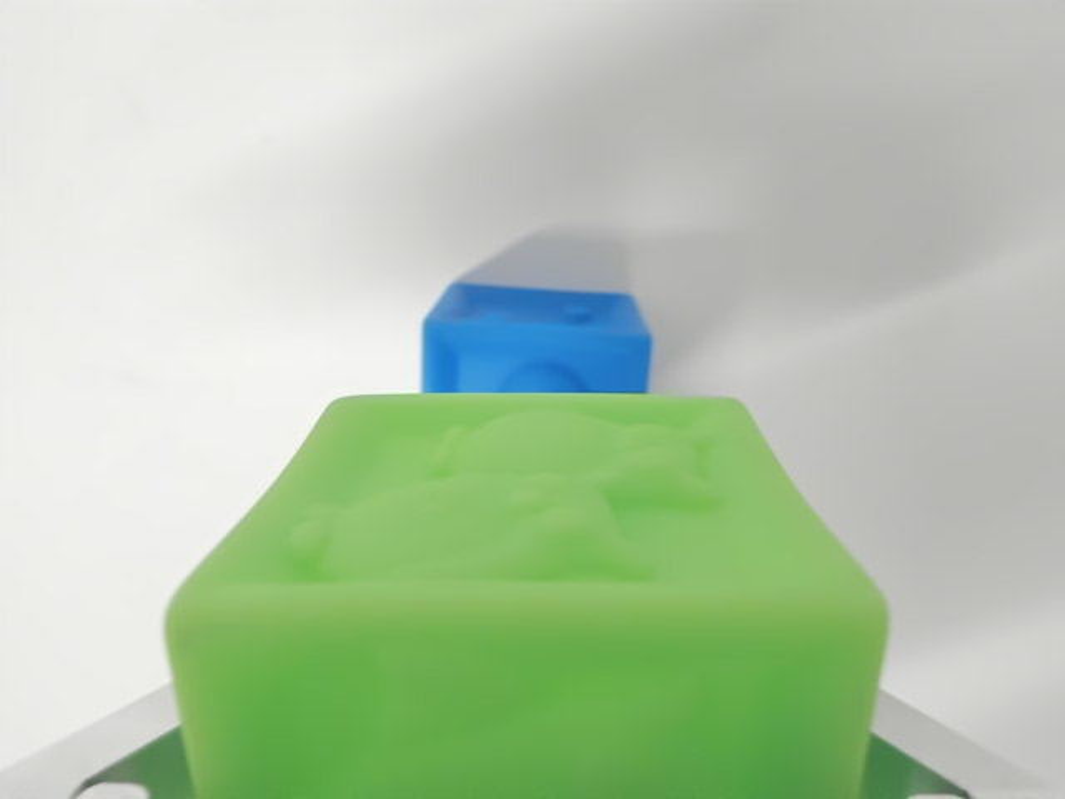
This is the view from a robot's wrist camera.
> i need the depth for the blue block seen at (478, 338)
Around 19.3 cm.
